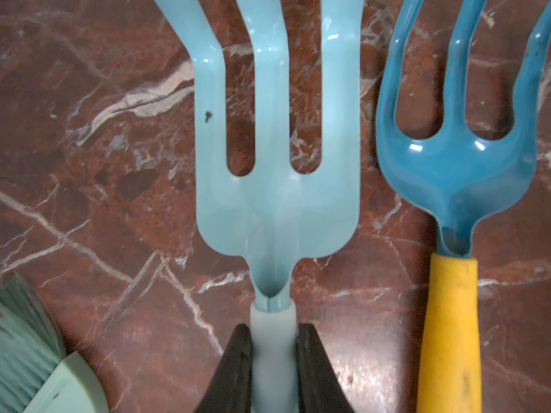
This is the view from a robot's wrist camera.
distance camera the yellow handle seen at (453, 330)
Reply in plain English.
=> Close to 10.3 cm.
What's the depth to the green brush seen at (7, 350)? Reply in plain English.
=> It's about 13.9 cm away.
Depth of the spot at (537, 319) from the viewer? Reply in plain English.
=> About 11.6 cm.
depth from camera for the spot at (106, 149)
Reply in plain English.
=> About 13.9 cm from the camera.
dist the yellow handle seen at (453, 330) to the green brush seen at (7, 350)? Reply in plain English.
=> 24.4 cm
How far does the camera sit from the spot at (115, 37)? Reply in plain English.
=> Close to 13.6 cm.
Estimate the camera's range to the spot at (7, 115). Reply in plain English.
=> It's about 14.6 cm away.
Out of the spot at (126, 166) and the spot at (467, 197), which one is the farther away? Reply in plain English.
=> The spot at (126, 166), I'd say.
